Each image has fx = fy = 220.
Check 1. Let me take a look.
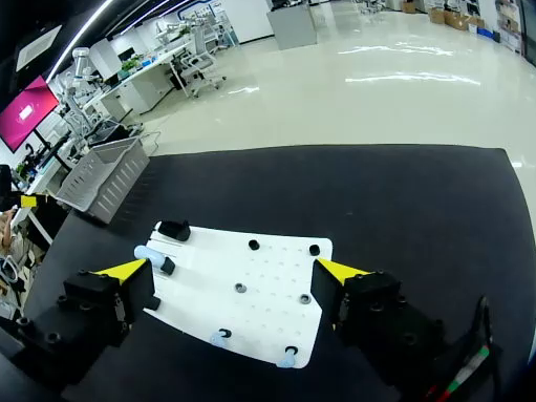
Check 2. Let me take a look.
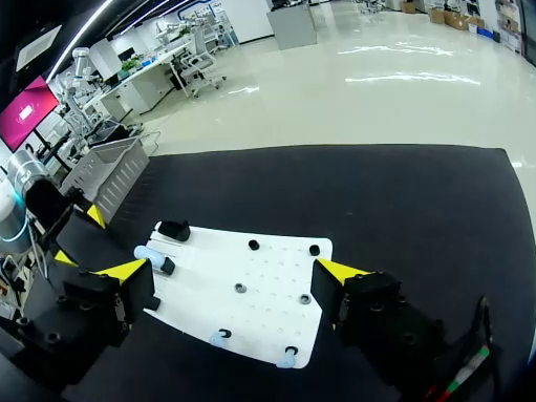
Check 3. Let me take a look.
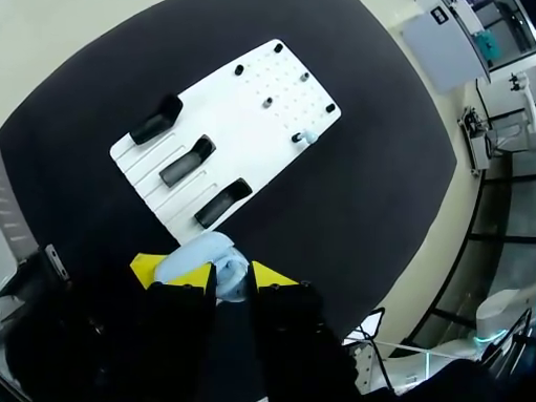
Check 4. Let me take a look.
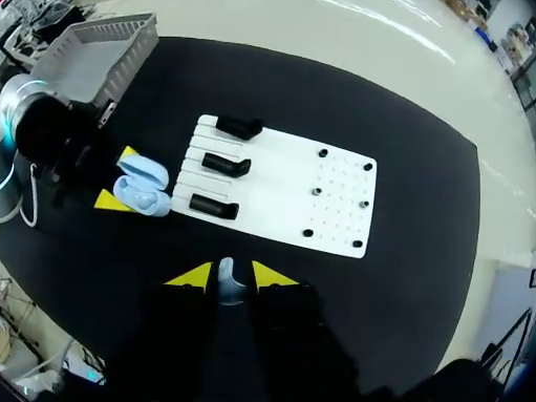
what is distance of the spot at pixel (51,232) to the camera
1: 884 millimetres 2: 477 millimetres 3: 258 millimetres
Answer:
3
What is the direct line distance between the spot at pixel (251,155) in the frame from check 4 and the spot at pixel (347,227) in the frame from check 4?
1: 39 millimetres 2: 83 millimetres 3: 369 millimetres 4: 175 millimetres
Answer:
4
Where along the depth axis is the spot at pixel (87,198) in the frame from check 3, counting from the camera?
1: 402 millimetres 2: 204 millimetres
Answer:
2
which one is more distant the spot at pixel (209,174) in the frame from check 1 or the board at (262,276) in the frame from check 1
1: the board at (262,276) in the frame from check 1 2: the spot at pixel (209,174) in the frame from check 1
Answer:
2
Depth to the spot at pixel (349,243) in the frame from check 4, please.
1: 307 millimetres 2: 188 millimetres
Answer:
1
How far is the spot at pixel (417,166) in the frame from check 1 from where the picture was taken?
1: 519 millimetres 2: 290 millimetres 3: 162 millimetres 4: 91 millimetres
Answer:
2
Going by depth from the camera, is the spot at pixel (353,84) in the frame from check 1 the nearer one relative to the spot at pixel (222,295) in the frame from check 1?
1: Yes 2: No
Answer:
2
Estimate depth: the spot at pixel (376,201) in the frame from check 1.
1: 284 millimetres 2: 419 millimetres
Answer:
1
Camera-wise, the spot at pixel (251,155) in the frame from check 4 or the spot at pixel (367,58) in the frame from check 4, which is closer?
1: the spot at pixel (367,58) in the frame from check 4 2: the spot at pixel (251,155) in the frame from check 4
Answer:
2
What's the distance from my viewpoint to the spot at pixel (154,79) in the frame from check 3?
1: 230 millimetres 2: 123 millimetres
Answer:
1
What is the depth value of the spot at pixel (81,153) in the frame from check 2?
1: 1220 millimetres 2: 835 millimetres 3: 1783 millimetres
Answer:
3
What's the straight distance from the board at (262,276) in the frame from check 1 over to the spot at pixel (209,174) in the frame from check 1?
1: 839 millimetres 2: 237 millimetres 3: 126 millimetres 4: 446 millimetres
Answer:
2
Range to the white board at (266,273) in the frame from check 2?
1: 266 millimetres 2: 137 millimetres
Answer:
1
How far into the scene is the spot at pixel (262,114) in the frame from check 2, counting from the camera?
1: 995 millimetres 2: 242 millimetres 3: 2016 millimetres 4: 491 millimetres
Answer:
3
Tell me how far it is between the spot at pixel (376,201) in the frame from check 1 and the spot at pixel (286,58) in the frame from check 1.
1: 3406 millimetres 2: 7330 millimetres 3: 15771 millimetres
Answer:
1
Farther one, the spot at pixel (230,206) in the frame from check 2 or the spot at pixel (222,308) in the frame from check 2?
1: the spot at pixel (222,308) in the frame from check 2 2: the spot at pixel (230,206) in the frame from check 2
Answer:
2
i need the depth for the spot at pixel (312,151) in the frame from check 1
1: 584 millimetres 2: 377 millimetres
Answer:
2
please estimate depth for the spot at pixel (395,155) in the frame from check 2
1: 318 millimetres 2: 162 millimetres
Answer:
1
